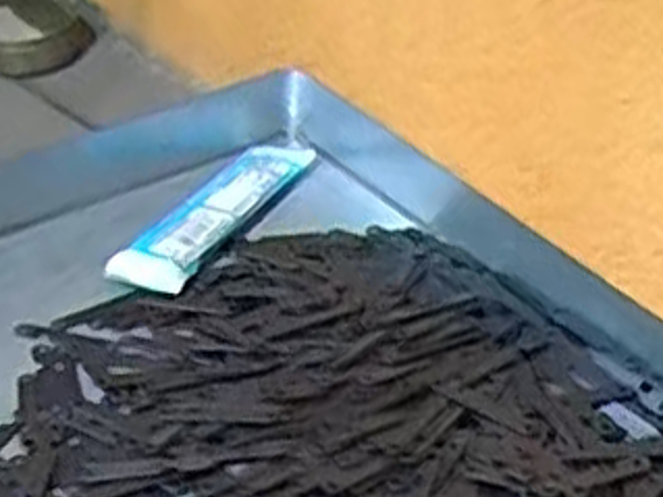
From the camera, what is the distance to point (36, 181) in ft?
2.156

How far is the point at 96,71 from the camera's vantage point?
8.926 ft

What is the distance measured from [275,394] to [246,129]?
0.714ft

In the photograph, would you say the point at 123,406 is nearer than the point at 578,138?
Yes

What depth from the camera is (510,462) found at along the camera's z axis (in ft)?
1.556

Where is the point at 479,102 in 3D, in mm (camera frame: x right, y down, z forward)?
(203, -199, 1780)

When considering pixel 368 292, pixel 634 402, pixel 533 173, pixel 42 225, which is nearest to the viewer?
pixel 634 402

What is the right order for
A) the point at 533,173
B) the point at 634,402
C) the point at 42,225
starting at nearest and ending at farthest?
the point at 634,402 → the point at 42,225 → the point at 533,173

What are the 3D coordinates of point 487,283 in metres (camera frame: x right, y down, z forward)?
(0.072, 0.017, 0.591)

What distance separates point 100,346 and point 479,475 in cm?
19.4

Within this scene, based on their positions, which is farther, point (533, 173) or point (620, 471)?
point (533, 173)

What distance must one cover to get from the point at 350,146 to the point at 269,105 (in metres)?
0.056

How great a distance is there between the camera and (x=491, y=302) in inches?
22.83

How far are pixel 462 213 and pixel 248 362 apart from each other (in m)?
0.143

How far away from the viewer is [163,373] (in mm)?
548

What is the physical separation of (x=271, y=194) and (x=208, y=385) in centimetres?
15.5

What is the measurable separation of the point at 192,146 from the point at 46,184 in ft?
0.270

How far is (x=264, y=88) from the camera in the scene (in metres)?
0.708

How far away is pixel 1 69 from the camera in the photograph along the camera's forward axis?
8.717ft

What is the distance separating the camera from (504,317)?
569mm

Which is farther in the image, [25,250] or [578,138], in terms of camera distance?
[578,138]

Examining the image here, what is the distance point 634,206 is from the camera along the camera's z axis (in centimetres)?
153.4

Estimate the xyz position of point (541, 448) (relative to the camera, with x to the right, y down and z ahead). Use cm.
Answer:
(8.0, 7.6, 48.0)
